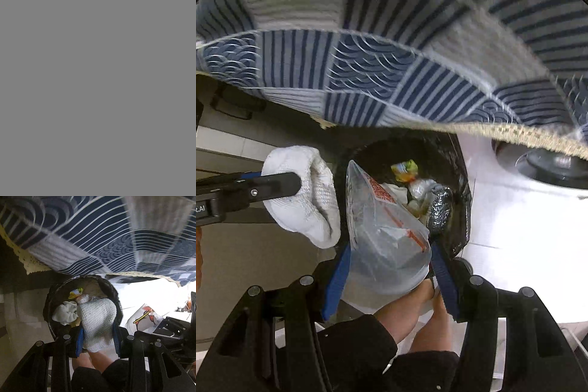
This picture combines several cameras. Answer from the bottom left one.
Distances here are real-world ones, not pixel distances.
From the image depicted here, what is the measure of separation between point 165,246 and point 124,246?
7.8 cm

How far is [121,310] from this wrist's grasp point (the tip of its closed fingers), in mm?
193

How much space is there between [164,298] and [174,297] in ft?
1.76

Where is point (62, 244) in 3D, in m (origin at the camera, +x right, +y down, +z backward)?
(-0.037, -0.053, -0.083)

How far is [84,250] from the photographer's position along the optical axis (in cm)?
11.4

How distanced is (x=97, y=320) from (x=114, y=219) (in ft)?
0.37

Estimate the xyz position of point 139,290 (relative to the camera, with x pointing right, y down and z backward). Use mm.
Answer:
(496, -49, -1050)

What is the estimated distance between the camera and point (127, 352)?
0.06 m

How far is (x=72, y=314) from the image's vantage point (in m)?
0.28

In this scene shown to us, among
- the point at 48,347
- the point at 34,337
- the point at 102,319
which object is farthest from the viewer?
the point at 34,337

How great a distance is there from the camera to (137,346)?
62 millimetres

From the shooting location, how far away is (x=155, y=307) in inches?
46.29

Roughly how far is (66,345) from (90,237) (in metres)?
0.11

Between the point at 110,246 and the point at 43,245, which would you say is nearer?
the point at 43,245

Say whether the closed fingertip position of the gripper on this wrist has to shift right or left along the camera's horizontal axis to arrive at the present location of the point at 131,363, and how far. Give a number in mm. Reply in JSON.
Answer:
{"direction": "right", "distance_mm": 21}

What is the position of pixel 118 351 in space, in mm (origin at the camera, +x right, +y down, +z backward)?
(18, 52, -72)

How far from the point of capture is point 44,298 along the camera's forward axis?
0.66 metres

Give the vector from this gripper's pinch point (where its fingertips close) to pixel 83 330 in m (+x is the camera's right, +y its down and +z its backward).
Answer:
(-0.018, 0.002, 0.031)

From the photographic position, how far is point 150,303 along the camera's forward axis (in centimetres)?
113.1

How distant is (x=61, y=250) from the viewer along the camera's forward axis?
94mm

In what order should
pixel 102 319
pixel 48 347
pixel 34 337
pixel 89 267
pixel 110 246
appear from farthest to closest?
1. pixel 34 337
2. pixel 89 267
3. pixel 110 246
4. pixel 102 319
5. pixel 48 347

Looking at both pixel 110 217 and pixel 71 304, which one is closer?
pixel 110 217

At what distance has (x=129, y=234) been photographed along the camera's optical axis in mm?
110

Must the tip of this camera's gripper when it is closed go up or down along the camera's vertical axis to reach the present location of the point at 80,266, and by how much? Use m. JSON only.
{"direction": "up", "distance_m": 0.089}

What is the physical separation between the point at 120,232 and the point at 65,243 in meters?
0.07

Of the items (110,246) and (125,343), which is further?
(110,246)

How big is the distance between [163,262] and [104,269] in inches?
6.30
